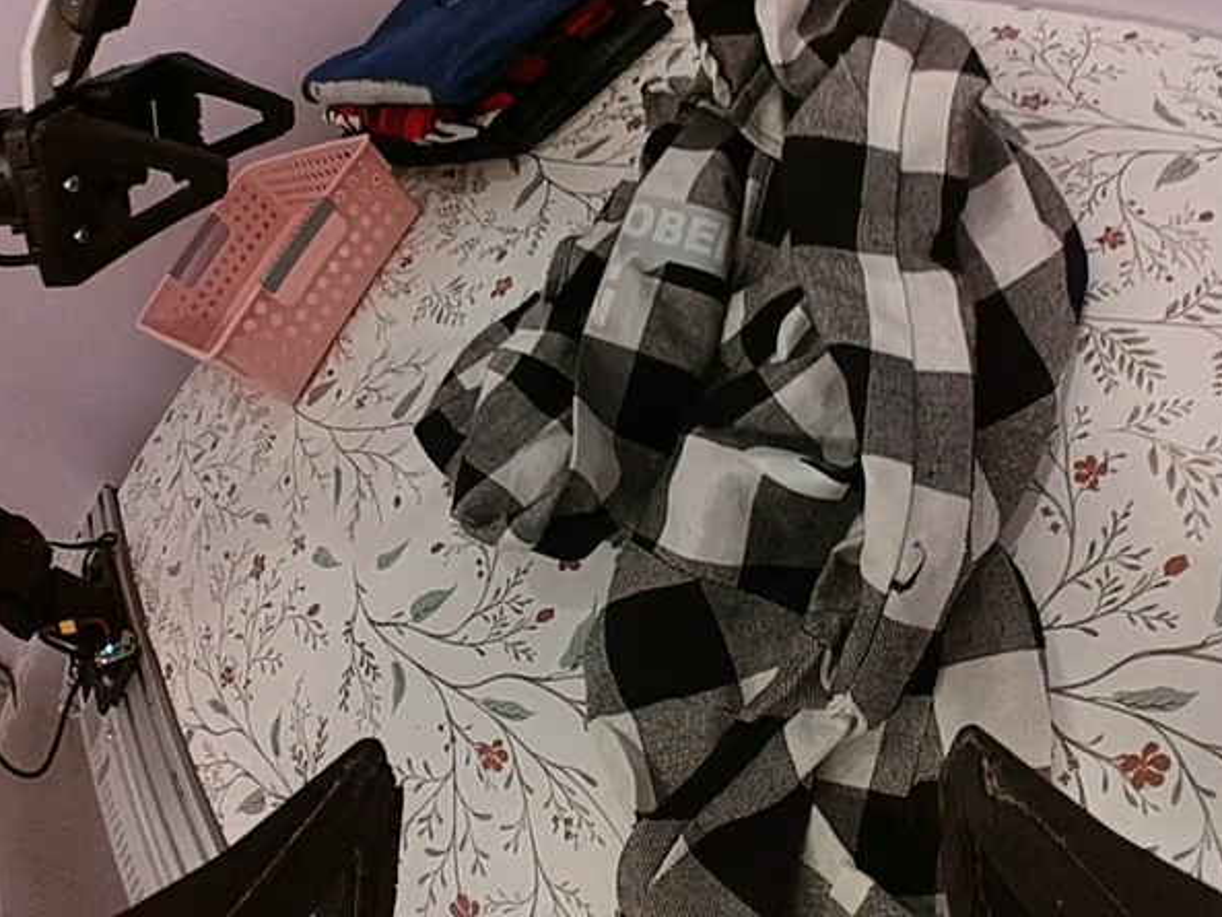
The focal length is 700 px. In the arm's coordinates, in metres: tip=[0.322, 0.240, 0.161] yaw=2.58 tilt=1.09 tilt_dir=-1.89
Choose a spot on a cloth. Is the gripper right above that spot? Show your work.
Cloth: pixel (782, 380)
Where the gripper would land: (852, 800)
Offset right in the image ~ 0.004 m
Offset up in the image ~ 0.133 m
Image right, in the arm's axes = (cos(yaw), sin(yaw)) = (cos(2.58), sin(2.58)) = (-0.846, 0.533)
Image up, in the arm's axes = (-sin(yaw), cos(yaw)) = (-0.533, -0.846)
Move = offset right * image right + offset up * image up = 0.004 * (-0.846, 0.533) + 0.133 * (-0.533, -0.846) = (-0.074, -0.110) m
New position = tip + move = (0.322, 0.240) + (-0.074, -0.110) = (0.248, 0.130) m
Distance to move = sqrt((-0.074)**2 + (-0.110)**2) = 0.133 m
Lined up (within 0.02 m)? 0.133 >= 0.02, so no
